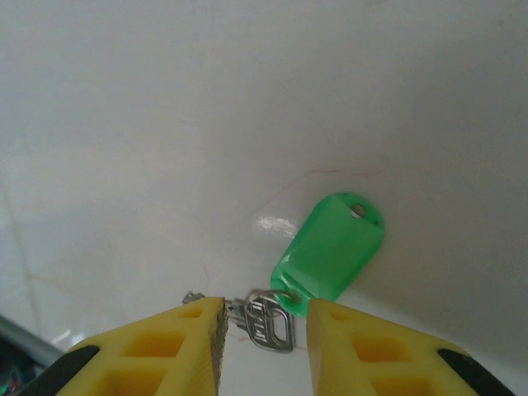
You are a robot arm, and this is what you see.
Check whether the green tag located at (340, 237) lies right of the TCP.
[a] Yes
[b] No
a
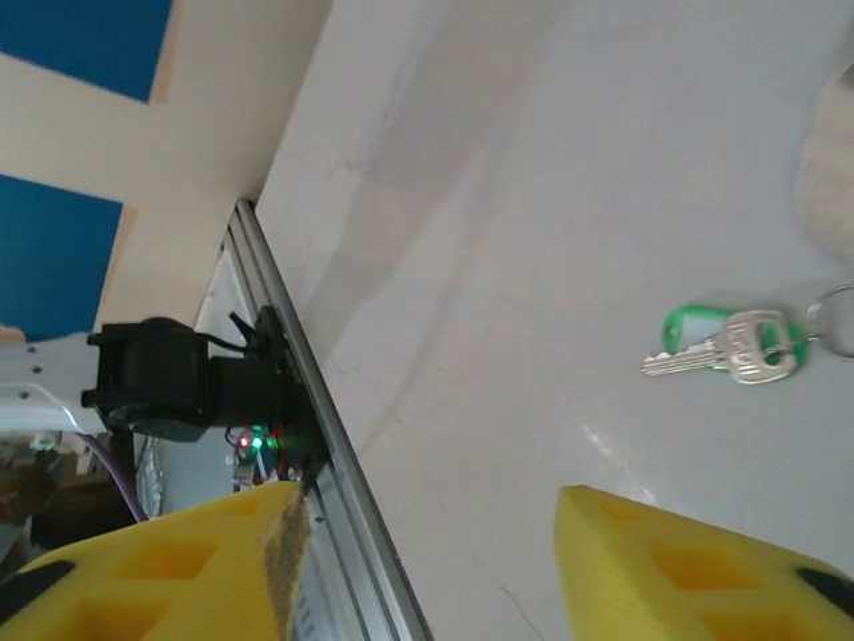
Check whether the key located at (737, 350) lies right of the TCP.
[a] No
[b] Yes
b
